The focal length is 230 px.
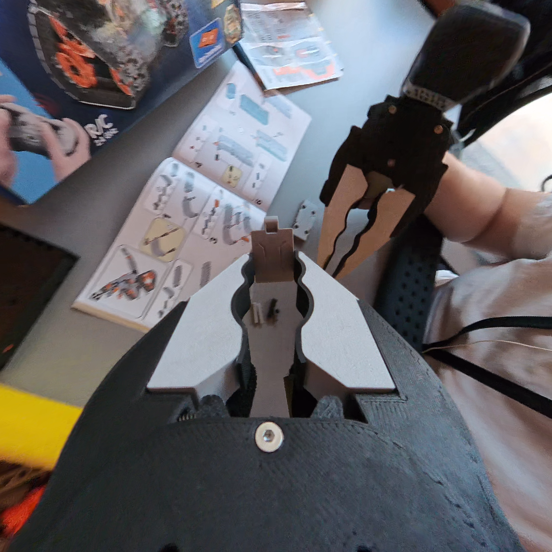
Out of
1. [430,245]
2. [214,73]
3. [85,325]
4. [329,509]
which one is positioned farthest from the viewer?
[430,245]

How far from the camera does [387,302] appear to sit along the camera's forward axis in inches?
13.13

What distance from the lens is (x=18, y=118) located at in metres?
0.16

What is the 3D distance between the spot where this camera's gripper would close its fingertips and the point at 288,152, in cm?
23.6

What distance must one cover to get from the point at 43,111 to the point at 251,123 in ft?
0.70

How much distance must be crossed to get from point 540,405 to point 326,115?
1.443ft

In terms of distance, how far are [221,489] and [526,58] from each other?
1.40 meters

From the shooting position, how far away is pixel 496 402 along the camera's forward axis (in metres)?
0.25

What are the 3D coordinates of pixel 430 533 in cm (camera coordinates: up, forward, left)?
(-4.3, 3.8, -2.6)

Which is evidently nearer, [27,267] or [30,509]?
[30,509]

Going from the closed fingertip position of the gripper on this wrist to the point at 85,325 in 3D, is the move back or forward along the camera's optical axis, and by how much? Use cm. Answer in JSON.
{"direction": "forward", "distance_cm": 5.7}

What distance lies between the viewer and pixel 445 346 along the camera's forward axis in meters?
0.32

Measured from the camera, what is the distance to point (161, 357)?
0.07 m

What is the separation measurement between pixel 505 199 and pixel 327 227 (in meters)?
0.35

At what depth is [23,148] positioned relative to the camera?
0.552 feet

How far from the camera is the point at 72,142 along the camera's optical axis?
191 millimetres

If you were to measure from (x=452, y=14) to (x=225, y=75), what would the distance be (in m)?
0.28

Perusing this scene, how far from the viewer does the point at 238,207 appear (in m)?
0.27

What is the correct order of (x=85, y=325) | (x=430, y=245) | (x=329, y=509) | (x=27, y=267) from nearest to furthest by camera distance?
(x=329, y=509) < (x=27, y=267) < (x=85, y=325) < (x=430, y=245)

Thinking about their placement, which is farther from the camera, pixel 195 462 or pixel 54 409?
pixel 54 409

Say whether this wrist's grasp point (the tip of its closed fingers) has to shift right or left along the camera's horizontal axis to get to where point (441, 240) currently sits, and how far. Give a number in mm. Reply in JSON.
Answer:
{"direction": "right", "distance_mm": 289}

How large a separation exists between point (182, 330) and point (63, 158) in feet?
0.70

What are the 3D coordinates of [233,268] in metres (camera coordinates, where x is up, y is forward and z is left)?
(0.004, 0.116, 0.021)

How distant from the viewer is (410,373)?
0.219ft

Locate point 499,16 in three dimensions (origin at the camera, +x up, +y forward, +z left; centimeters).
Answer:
(12.0, 10.7, -10.4)

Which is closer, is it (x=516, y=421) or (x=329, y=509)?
(x=329, y=509)

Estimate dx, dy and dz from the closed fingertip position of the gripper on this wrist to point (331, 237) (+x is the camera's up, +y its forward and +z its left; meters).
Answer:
(0.021, 0.060, -0.051)
